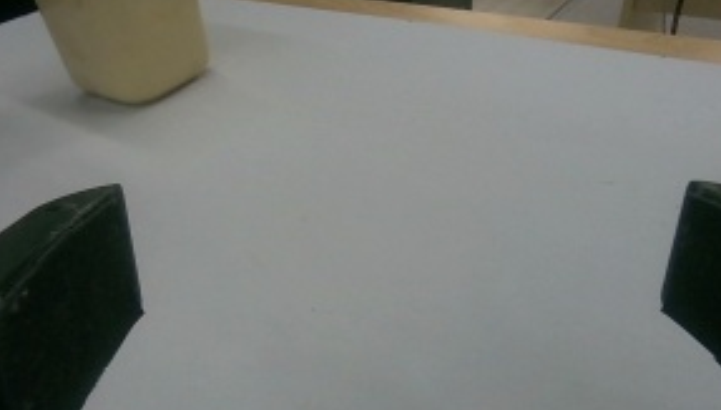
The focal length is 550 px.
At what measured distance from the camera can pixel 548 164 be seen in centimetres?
28.8

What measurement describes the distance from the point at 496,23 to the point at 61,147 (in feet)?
1.259

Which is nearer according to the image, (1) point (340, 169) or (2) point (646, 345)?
(2) point (646, 345)

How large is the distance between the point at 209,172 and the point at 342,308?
13.4cm

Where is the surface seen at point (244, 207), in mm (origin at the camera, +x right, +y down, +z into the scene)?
(-59, 1, 280)

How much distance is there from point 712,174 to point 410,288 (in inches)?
6.51

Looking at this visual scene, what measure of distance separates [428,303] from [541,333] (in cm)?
4.4

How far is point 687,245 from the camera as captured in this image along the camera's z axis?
84 mm

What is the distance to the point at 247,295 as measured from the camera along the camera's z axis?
0.753 ft

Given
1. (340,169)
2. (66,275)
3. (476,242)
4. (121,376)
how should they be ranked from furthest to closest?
(340,169), (476,242), (121,376), (66,275)

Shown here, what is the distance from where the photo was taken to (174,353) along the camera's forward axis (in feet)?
0.684

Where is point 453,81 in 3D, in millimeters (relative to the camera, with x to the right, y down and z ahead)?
(64, -84, 377)

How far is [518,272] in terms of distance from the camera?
22.6 centimetres

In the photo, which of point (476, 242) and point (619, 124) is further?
point (619, 124)

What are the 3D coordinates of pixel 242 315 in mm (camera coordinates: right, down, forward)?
(-48, 45, 221)

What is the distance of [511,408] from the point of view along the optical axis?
0.581 feet

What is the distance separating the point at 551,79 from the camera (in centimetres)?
36.6

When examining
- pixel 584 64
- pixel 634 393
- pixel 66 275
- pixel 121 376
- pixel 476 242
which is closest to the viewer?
pixel 66 275

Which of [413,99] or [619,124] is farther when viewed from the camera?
[413,99]

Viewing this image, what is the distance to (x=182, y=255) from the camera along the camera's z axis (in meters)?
0.254

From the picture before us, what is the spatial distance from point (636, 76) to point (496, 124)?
0.113 metres

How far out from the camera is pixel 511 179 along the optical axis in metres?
0.280

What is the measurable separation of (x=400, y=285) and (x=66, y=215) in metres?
0.166
